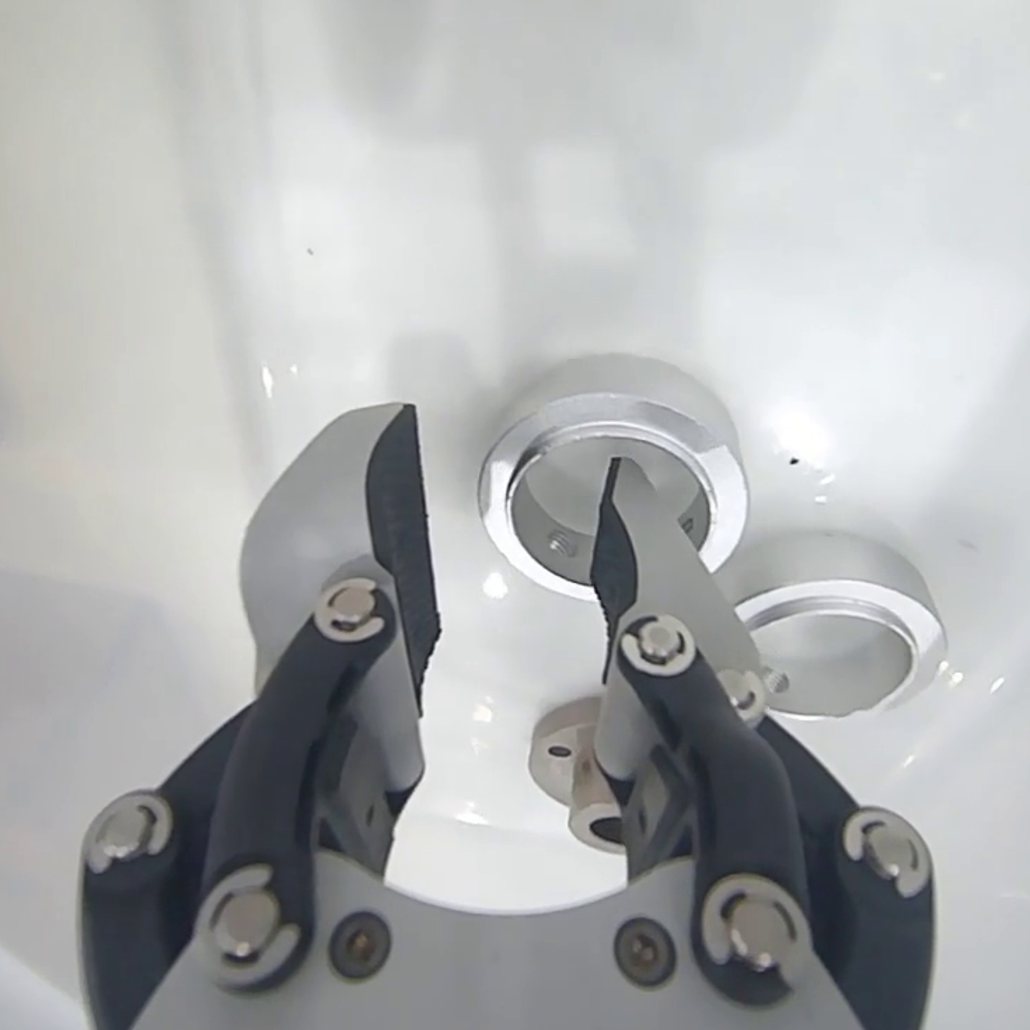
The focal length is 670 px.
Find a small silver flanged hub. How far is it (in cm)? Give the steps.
Pixel: (594, 411)
Edges: (480, 505), (737, 441)
Apparent span = √((737 − 480)² + (505 − 441)²) = 265 px
Actual span ≈ 5.0 cm
Distance from the camera = focal length × actual span / apparent span = 670 × 5.0 / 265 = 12.6 cm
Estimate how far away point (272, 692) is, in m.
0.080
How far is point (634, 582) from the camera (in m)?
0.106
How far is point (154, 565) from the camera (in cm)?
18.4
